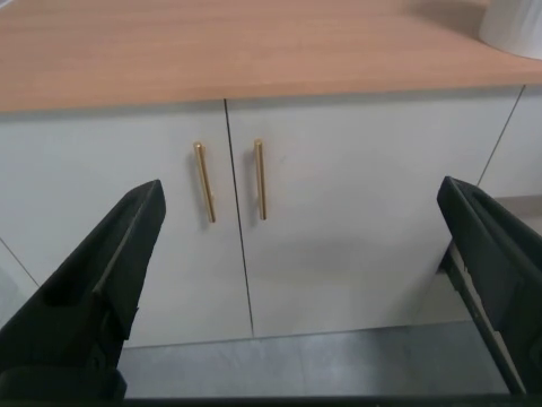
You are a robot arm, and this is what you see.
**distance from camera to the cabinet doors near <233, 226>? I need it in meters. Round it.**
0.62 meters.

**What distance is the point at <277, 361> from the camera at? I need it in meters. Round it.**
0.96 meters.

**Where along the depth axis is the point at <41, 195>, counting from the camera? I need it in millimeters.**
537 millimeters.

